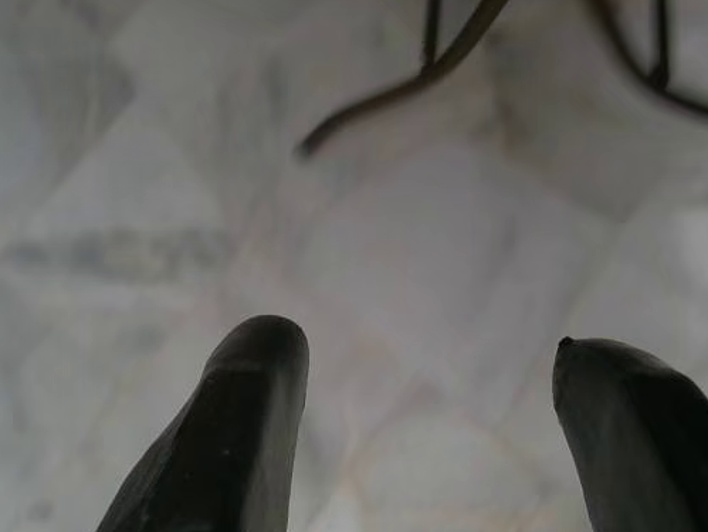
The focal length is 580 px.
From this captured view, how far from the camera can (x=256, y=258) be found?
2.737 ft

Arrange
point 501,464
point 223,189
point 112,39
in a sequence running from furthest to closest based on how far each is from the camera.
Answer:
point 112,39 → point 223,189 → point 501,464

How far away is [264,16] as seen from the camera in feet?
3.152

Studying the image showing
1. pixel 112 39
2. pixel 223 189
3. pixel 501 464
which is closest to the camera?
pixel 501 464

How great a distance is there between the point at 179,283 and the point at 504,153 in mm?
501

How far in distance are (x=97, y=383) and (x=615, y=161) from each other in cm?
79.3

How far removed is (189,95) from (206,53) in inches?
3.15

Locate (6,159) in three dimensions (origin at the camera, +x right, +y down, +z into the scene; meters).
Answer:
(-0.579, -0.176, 0.996)

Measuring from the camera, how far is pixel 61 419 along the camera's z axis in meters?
0.823

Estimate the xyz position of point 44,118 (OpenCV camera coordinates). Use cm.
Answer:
(-51.9, -24.7, 100.4)

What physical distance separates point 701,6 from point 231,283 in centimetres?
78.5

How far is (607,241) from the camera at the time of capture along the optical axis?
0.772 metres

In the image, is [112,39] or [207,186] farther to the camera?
[112,39]

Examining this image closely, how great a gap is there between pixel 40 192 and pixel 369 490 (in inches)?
27.73

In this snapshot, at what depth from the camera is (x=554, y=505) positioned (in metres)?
0.628

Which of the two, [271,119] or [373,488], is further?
[271,119]

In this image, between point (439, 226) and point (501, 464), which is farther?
point (439, 226)

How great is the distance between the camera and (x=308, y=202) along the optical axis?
847 millimetres

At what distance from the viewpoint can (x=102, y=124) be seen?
970 mm

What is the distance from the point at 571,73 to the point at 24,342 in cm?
89.6

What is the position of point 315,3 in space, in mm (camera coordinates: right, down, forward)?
(-60, -419, 944)

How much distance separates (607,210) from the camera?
783 mm

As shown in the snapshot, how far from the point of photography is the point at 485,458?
0.663m
